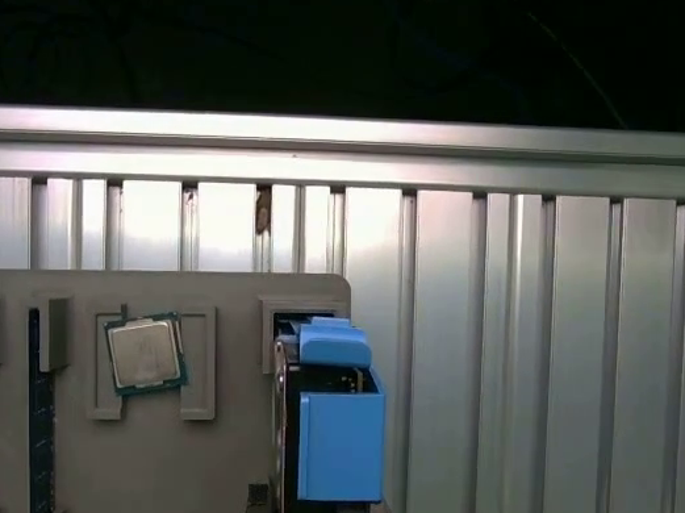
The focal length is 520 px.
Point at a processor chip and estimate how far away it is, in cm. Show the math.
Pixel: (145, 345)
Opposite edges: (140, 317), (152, 389)
Span in pixels = √((152 - 140)² + (389 - 317)²) = 73 px
Physical span ≈ 3.7 cm
Distance = focal length × physical span / span in pixels = 520 × 3.7 / 73 = 26.4 cm
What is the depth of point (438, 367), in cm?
29.1
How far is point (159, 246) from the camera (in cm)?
28.0
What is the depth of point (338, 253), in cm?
28.7
